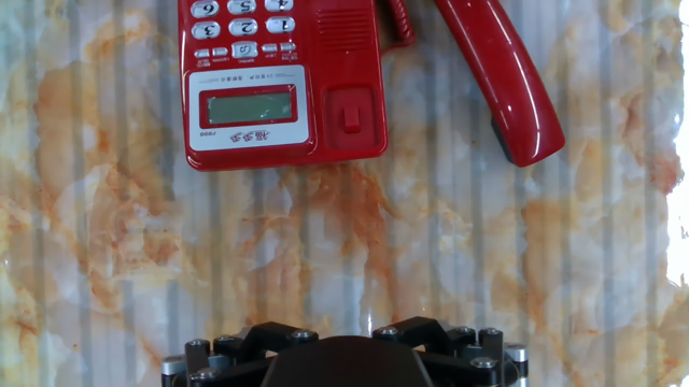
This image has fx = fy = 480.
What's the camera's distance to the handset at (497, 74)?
15.9 inches or so.
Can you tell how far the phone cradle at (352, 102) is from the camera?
It's roughly 15.6 inches from the lens.
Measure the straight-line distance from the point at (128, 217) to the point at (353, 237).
My estimate is 8.0 inches.
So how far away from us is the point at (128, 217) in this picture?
It's 17.2 inches away.
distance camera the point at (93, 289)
That's 17.3 inches.
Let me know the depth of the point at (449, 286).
Close to 17.5 inches.
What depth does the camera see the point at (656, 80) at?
Roughly 17.5 inches.
